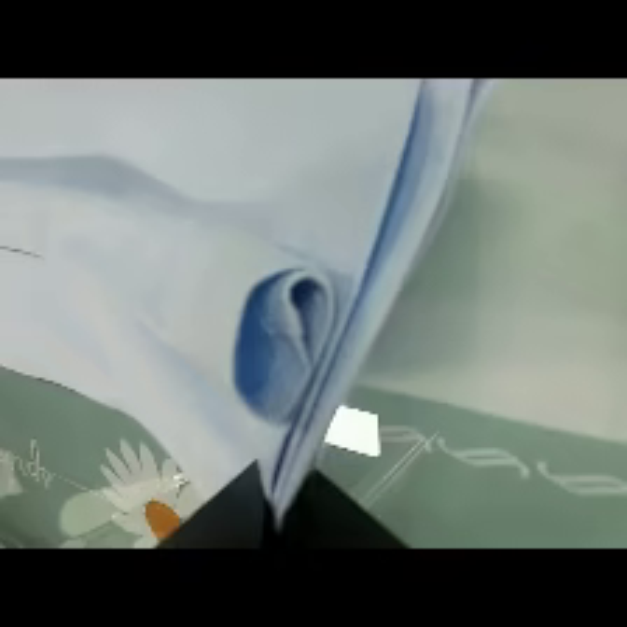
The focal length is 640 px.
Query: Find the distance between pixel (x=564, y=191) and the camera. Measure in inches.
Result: 6.7
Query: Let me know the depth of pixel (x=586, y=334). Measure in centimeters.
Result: 18.5
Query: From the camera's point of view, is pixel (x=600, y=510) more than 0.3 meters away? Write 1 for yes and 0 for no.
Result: 0
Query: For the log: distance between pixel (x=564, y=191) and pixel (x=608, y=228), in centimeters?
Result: 1.5
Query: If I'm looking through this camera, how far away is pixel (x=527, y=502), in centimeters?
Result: 22.7
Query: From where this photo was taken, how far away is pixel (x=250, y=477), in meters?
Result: 0.174
